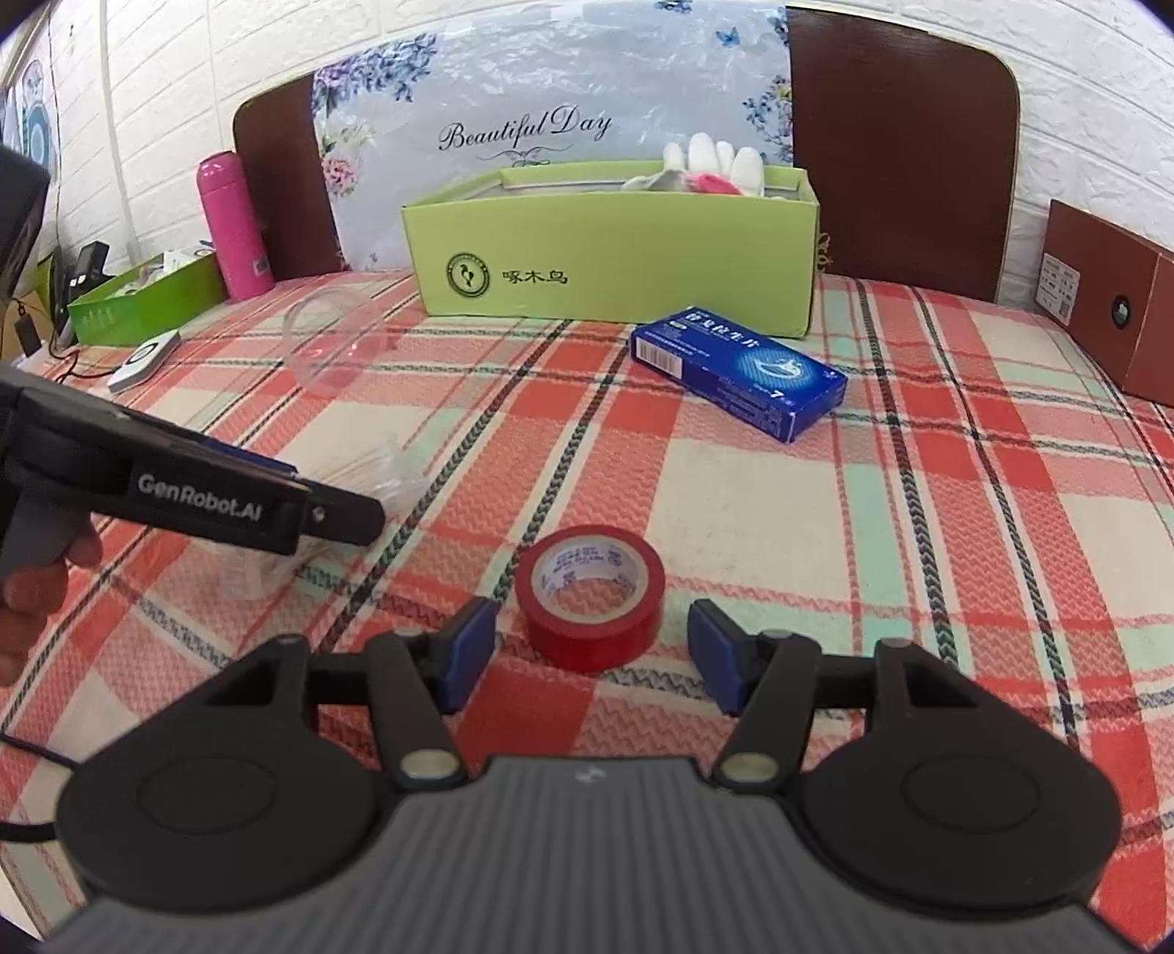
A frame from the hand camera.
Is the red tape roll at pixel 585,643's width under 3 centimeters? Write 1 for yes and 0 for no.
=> 0
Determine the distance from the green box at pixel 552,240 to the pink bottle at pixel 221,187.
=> ~47.4 centimeters
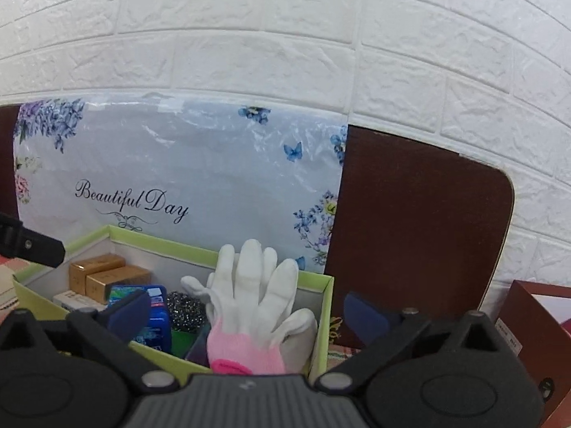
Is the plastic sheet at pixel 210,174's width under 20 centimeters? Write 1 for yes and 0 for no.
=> 1
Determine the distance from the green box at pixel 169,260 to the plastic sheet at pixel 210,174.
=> ~11.2 centimeters
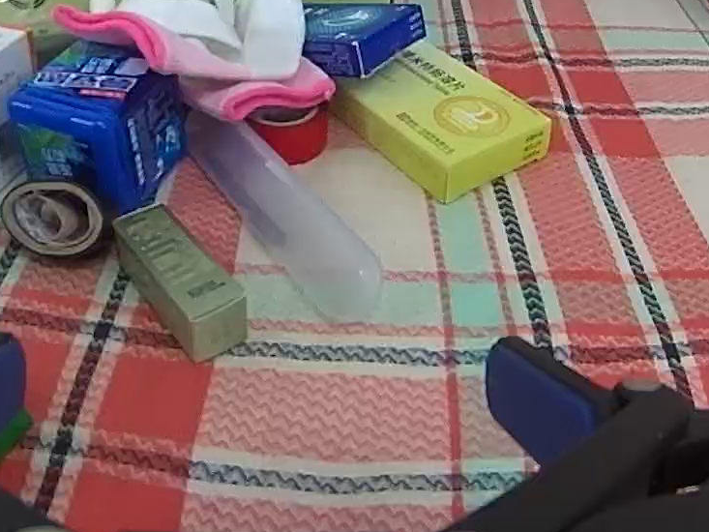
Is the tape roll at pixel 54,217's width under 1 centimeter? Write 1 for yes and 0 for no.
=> 0
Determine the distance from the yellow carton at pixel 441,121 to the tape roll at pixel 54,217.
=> ~17.4 centimeters
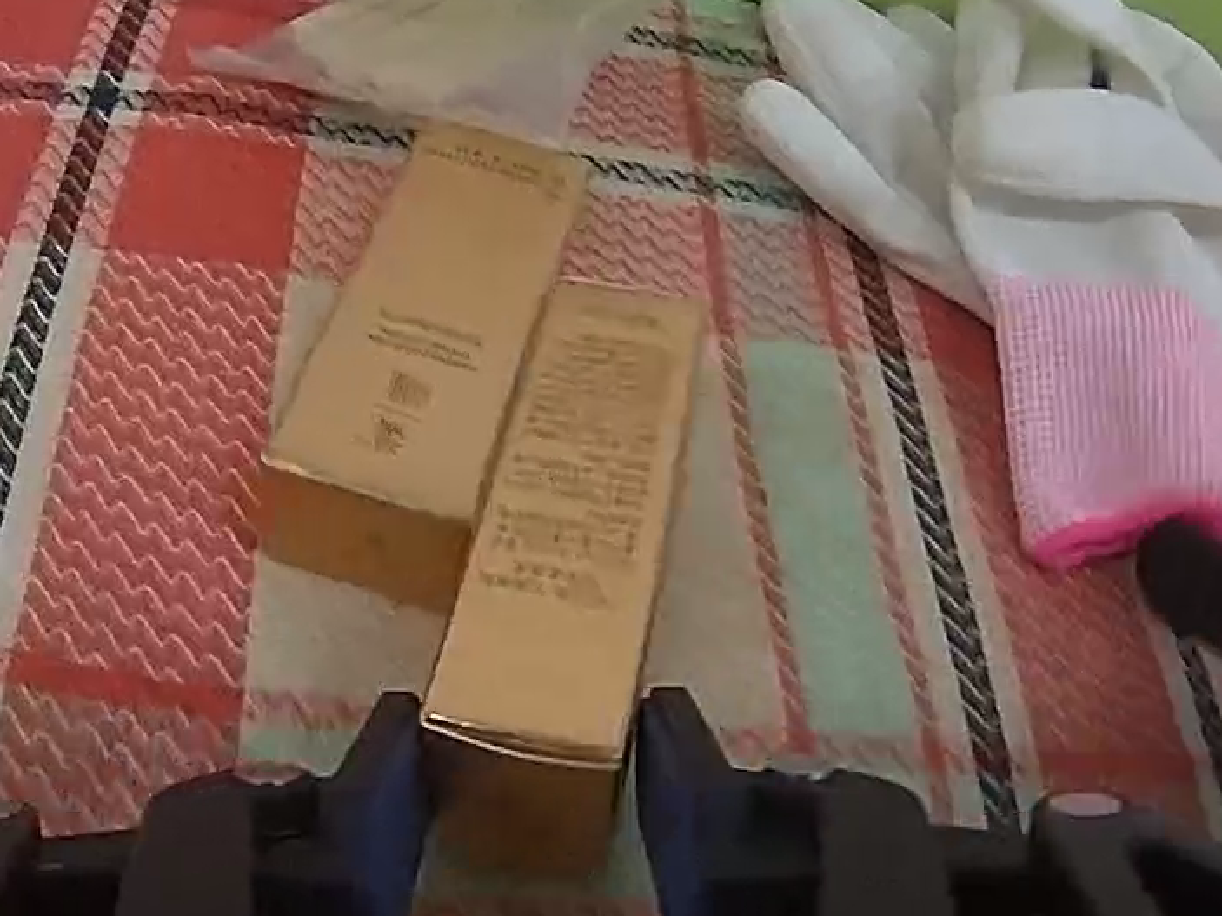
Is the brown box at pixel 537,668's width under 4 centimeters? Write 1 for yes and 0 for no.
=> 1
